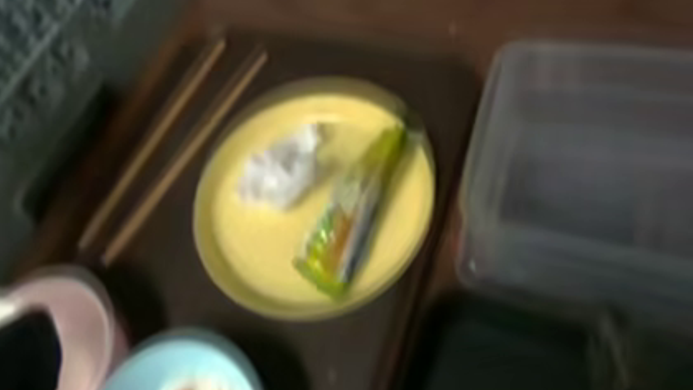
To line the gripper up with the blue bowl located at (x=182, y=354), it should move 86 millimeters left and 193 millimeters down.
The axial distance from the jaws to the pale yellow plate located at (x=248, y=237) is 284 millimeters.
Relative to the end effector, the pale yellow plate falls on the left.
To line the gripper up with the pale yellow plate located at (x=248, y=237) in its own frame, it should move 52 millimeters left and 162 millimeters down.
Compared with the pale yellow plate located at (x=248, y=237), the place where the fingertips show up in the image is lower.
